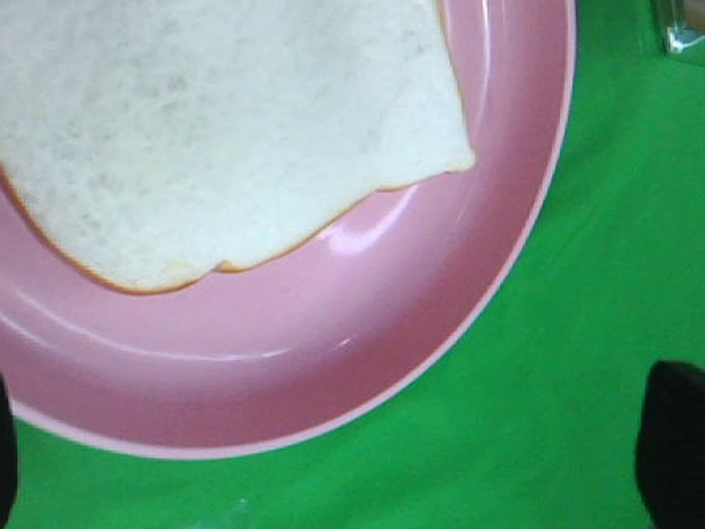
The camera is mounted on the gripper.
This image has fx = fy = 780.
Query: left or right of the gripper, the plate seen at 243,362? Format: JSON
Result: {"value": "left"}
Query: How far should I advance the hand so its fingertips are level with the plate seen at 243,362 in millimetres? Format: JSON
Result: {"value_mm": 107}
